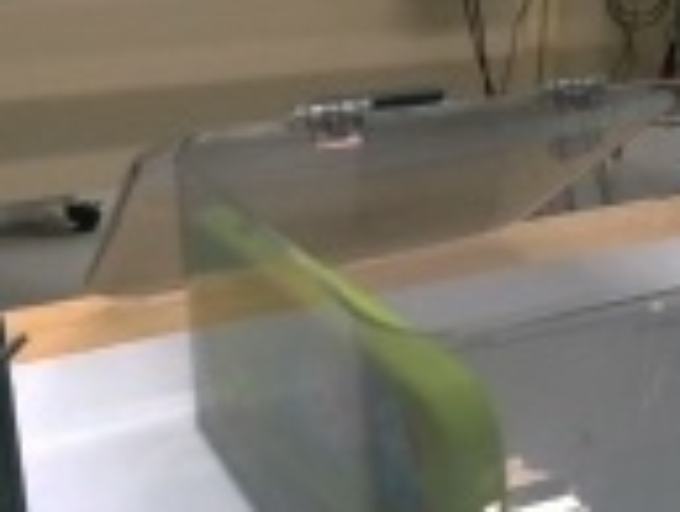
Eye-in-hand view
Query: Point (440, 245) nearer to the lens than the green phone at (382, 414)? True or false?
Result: false
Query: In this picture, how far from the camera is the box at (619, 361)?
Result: 26.3cm
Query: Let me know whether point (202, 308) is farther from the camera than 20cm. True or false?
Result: true
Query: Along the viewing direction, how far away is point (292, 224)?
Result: 40.7cm
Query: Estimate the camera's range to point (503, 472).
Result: 26.2cm
